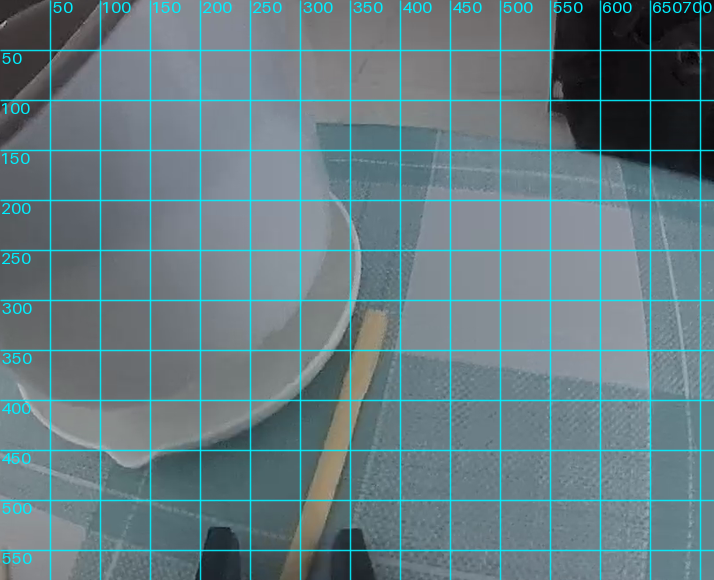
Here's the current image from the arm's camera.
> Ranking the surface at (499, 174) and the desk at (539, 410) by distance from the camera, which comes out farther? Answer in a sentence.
The surface at (499, 174) is farther.
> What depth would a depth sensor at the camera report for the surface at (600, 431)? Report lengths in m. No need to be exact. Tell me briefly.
Roughly 0.13 meters from the viewpoint.
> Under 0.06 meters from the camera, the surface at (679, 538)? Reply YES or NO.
NO.
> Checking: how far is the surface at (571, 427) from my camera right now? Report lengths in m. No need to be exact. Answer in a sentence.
I'd say 0.13 meters.
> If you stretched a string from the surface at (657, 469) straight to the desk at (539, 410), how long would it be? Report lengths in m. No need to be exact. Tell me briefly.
0.04 meters or so.
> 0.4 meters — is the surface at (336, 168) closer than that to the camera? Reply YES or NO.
YES.
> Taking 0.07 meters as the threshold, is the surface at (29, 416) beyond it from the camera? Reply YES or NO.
YES.
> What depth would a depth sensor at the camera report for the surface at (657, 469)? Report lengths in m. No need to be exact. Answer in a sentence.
The depth is 0.12 meters.
